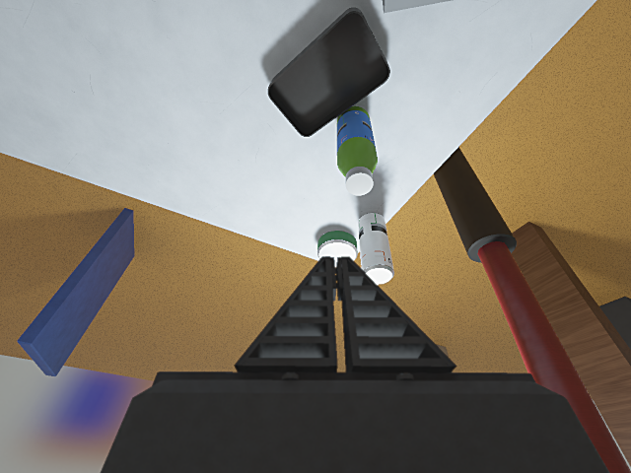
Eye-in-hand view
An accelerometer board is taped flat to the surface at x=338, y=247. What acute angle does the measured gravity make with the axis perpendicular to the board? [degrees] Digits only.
1
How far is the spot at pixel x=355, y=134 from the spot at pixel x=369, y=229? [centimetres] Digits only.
21
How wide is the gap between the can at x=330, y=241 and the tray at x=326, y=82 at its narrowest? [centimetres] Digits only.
22
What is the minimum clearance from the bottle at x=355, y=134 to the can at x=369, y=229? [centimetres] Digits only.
15
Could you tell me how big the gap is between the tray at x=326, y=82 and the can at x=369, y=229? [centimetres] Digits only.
19
